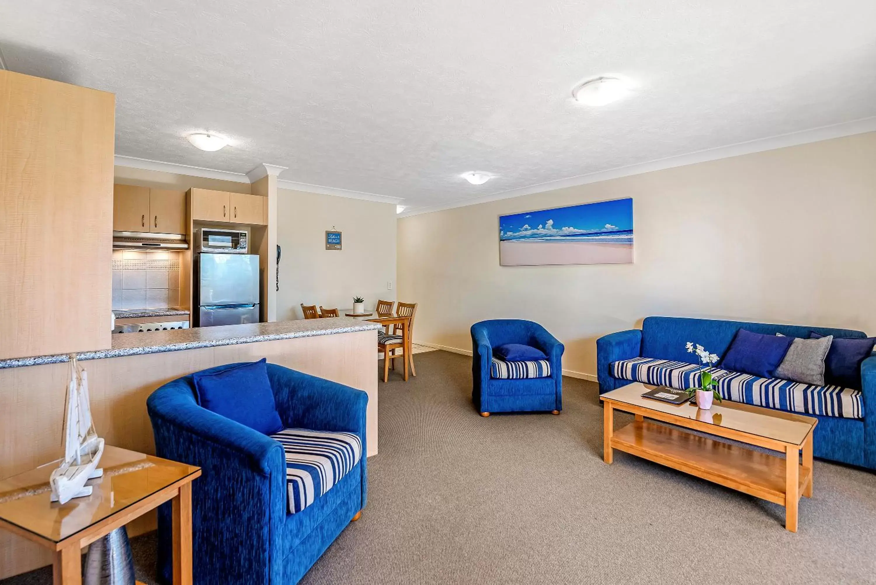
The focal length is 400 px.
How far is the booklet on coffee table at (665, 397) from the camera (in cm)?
285.5
